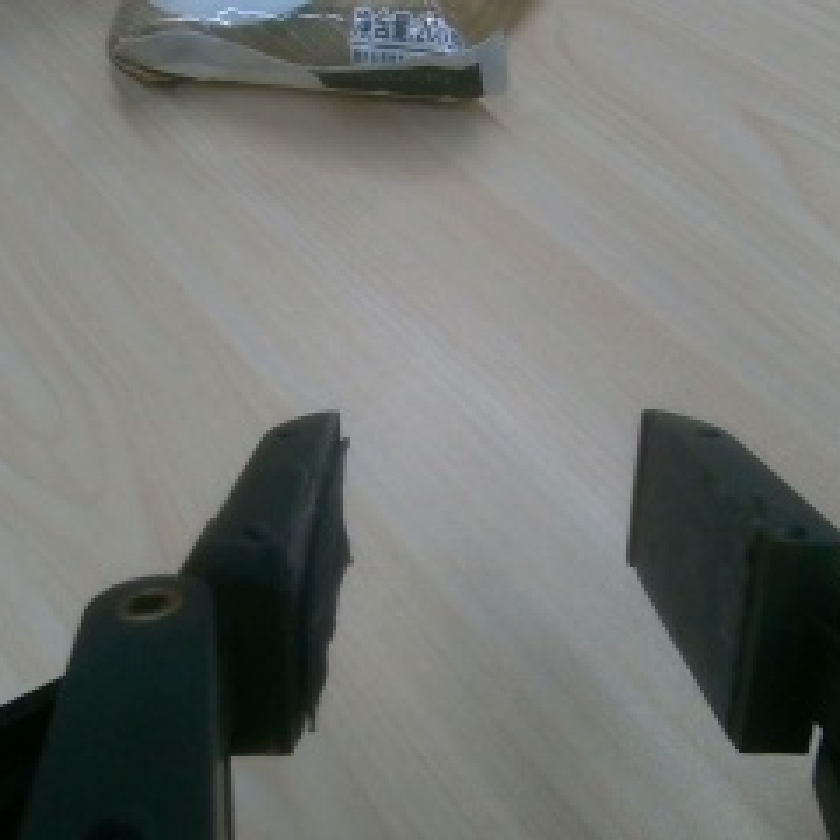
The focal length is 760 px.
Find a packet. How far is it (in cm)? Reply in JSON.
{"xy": [400, 47], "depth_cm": 22.1}
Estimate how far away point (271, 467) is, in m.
0.088
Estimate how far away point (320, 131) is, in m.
0.228
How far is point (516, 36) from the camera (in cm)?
23.8
